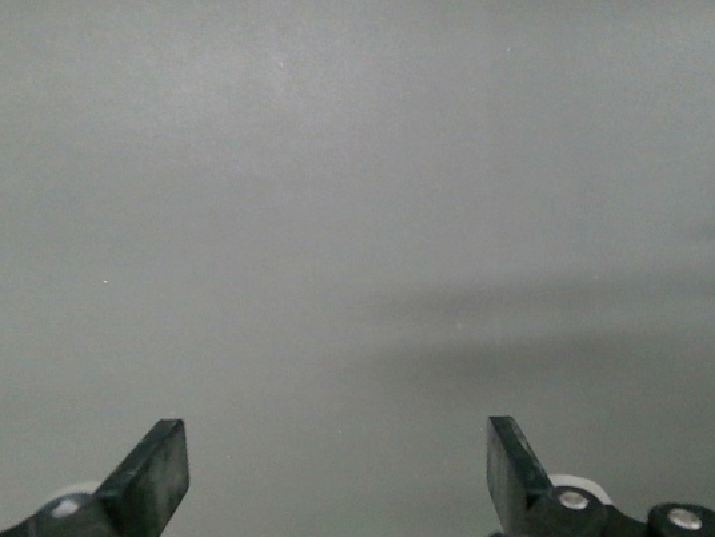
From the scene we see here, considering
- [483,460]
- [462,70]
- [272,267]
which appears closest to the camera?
[462,70]

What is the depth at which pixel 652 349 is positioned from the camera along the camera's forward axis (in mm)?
566

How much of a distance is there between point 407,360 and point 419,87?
291mm

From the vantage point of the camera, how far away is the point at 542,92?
51.5 cm

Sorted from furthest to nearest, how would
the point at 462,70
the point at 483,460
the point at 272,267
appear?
the point at 483,460, the point at 272,267, the point at 462,70

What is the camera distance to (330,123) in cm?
52.9

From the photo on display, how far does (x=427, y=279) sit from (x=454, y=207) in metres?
0.082

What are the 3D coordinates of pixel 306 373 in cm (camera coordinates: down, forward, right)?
(11.7, 58.5, -5.7)

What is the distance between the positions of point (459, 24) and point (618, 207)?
251mm

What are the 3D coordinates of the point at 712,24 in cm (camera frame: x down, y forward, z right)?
(-24.2, 49.6, 35.4)

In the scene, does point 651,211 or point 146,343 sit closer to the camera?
point 651,211

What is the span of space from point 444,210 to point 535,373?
8.32 inches

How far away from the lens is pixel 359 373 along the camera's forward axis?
583mm

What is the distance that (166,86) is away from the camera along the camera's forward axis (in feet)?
1.729

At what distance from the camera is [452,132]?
526mm

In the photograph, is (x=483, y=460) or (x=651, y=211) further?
(x=483, y=460)

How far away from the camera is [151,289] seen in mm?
572

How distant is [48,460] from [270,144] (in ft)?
1.489

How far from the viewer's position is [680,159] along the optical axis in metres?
0.524

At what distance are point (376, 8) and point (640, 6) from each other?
262mm

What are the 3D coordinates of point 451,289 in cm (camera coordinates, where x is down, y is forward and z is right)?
(2.2, 55.9, 10.2)

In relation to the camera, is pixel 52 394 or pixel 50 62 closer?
pixel 50 62

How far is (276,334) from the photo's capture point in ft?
1.894
